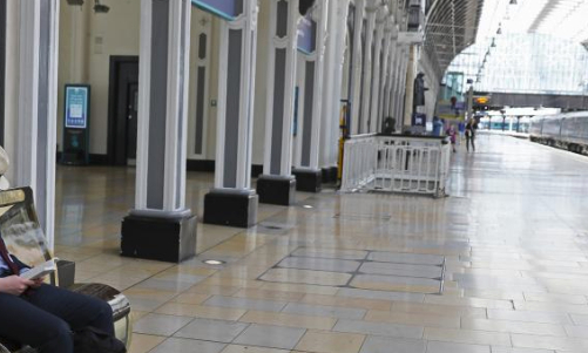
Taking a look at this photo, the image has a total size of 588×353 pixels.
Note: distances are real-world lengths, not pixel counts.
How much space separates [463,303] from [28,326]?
427cm

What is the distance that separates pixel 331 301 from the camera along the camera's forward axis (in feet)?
21.8

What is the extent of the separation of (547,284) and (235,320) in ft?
11.0

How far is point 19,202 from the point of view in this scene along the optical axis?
14.3ft

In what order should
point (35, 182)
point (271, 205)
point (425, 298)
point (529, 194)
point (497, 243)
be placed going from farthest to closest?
point (529, 194), point (271, 205), point (497, 243), point (425, 298), point (35, 182)

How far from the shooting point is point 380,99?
29.6 m

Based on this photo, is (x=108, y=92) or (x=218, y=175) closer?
(x=218, y=175)

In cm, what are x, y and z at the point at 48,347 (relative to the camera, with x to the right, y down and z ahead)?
(-98, 69, 333)

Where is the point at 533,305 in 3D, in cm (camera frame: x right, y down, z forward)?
(195, 105, 681)

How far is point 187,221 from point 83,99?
39.1ft

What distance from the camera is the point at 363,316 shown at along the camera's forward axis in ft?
20.4

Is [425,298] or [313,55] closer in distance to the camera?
[425,298]

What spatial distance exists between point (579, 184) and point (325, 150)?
724cm

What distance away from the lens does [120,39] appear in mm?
19487

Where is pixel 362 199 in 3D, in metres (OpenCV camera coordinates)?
(1.21, 0.42, 14.90)

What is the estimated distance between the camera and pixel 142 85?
8122 millimetres

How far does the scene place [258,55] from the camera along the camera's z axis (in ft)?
57.6

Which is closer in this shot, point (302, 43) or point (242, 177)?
point (242, 177)

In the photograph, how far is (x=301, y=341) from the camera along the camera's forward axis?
5375 mm

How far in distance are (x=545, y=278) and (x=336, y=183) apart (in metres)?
9.90

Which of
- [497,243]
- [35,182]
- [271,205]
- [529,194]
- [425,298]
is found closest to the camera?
[35,182]

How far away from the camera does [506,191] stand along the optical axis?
59.6 feet

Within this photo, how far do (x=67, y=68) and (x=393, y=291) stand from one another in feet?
47.4
